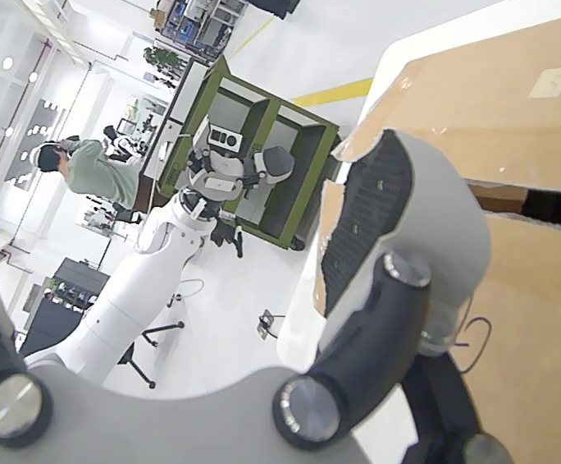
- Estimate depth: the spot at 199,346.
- Approx. 2.793 metres.
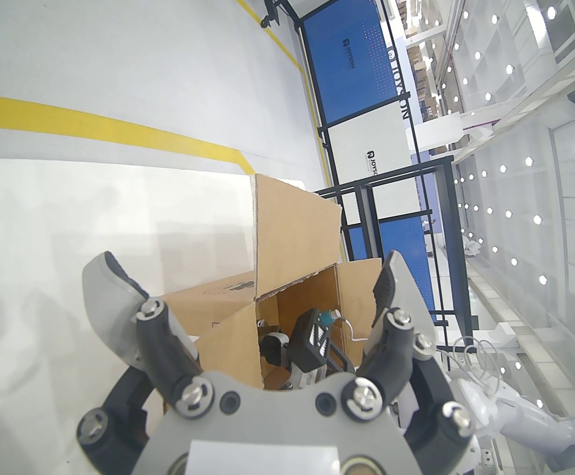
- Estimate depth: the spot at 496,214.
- Approx. 4.392 metres.
